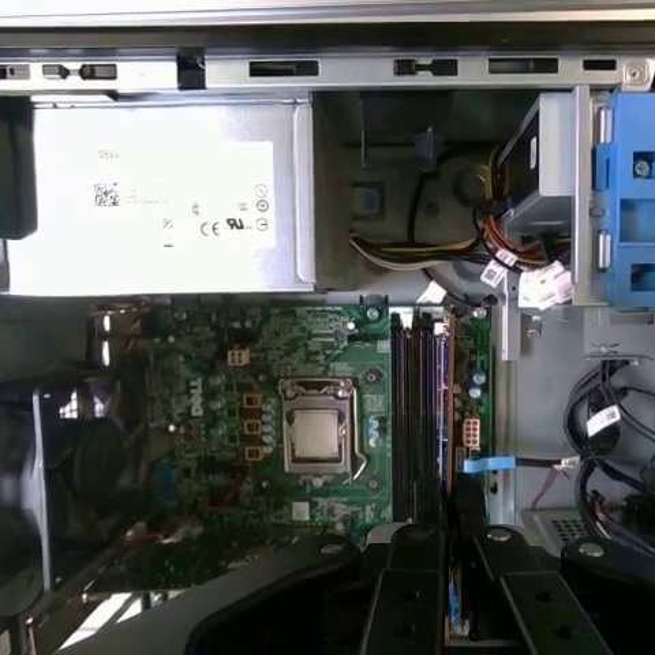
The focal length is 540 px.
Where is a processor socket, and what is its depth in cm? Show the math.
Position in the image: (319, 415)
Edge pixels: (317, 378), (324, 474)
Apparent size = sqrt((324 - 317)^2 + (474 - 378)^2) = 96 px
Real size ≈ 6.7 cm
Depth = focal length * real size / apparent size = 540 * 6.7 / 96 = 37.7 cm
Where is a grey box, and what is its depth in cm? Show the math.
Position in the image: (178, 197)
Edge pixels: (176, 101), (180, 292)
Apparent size = sqrt((180 - 176)^2 + (292 - 101)^2) = 191 px
Real size ≈ 7.8 cm
Depth = focal length * real size / apparent size = 540 * 7.8 / 191 = 22.1 cm
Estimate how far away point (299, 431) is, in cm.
36.9
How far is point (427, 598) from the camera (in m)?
0.087
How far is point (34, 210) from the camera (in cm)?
22.1
